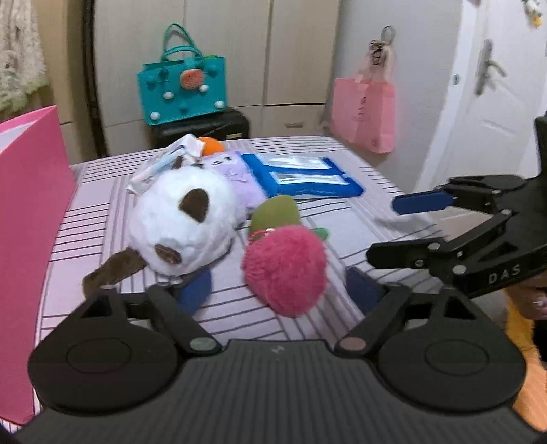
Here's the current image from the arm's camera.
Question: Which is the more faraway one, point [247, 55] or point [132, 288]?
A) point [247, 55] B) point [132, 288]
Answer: A

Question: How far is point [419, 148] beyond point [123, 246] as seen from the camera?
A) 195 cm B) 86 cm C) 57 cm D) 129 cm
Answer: C

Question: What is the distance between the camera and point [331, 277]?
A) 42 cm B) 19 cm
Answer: B

